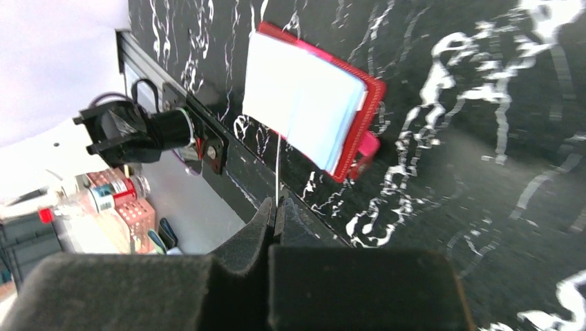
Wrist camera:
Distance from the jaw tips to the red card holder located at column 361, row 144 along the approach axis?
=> 0.104 m
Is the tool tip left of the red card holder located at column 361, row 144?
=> yep
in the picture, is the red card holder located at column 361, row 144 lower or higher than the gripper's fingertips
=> higher
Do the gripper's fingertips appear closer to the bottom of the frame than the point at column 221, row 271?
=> nope
